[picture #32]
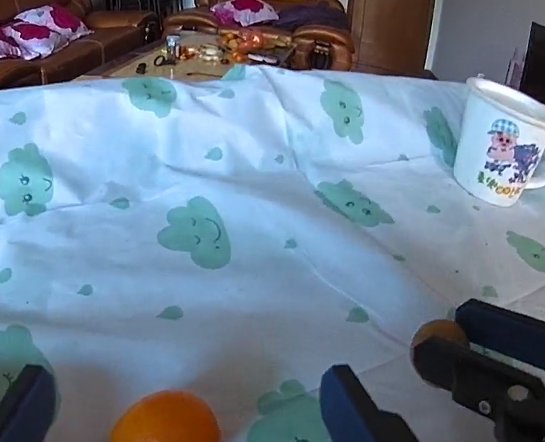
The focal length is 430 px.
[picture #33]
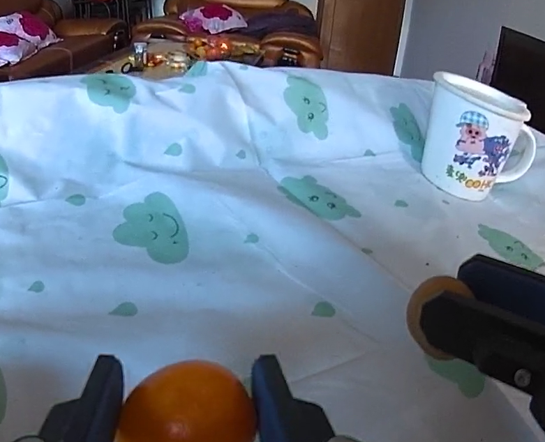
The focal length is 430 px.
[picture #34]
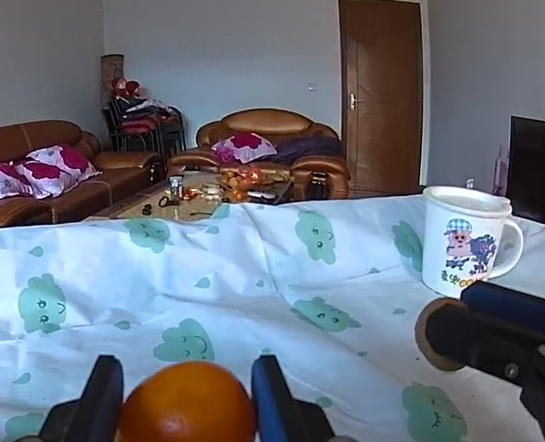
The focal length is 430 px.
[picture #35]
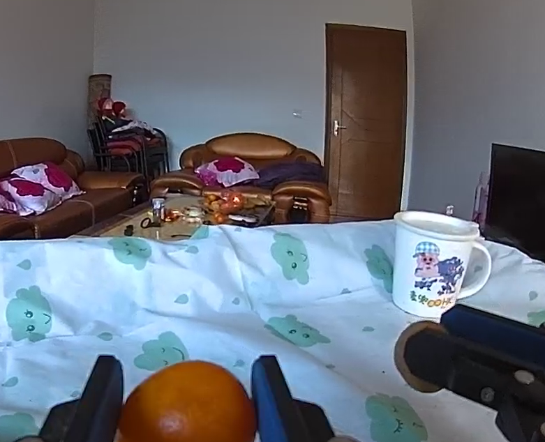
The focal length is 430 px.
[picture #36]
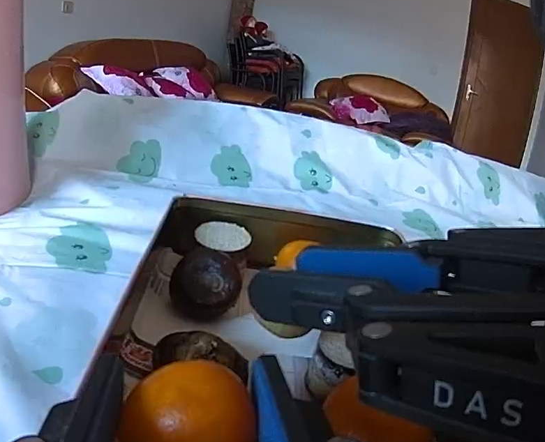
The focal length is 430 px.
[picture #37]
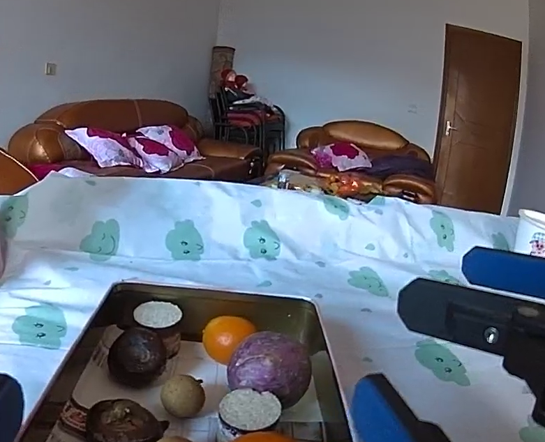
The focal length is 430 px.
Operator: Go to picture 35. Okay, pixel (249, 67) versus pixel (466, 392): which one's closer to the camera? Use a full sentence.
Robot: Between pixel (249, 67) and pixel (466, 392), the lens is nearest to pixel (466, 392).
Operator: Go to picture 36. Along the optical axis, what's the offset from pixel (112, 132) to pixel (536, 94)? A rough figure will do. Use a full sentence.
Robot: From the viewpoint, pixel (536, 94) is farther than pixel (112, 132) by approximately 131 inches.
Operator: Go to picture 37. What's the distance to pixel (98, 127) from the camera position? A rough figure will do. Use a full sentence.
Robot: The scene depth at pixel (98, 127) is 108 inches.
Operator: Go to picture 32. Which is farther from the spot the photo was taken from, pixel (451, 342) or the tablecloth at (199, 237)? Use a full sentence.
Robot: When pixel (451, 342) and the tablecloth at (199, 237) are compared by camera distance, the farther is the tablecloth at (199, 237).
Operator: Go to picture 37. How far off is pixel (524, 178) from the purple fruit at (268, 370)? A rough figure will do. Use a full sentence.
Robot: The real-world distance between the purple fruit at (268, 370) and pixel (524, 178) is approximately 177 inches.
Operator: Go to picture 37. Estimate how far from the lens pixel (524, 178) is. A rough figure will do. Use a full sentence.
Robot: Pixel (524, 178) has a depth from the camera of 151 inches.
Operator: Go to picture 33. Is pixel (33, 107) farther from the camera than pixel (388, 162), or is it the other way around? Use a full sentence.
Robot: Of pixel (33, 107) and pixel (388, 162), the more distant from the viewpoint is pixel (388, 162).
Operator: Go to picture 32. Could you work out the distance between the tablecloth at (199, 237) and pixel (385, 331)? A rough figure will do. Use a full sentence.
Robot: Measured point to point, the tablecloth at (199, 237) and pixel (385, 331) are 5 inches apart.
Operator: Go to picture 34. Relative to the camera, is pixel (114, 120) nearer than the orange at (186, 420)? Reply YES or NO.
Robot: NO
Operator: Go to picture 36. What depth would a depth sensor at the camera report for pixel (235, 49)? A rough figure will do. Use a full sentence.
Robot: From the lens, pixel (235, 49) is about 165 inches away.
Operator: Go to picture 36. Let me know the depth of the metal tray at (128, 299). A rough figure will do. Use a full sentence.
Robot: Relative to the camera, the metal tray at (128, 299) sits at a depth of 6 inches.
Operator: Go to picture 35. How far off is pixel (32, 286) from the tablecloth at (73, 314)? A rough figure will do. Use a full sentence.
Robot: The vector from the tablecloth at (73, 314) to pixel (32, 286) has a length of 2 inches.
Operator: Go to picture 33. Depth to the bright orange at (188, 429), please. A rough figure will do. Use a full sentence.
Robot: The bright orange at (188, 429) is at a depth of 4 inches.
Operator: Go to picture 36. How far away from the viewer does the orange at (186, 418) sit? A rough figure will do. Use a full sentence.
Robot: The camera sees the orange at (186, 418) at a depth of 4 inches.
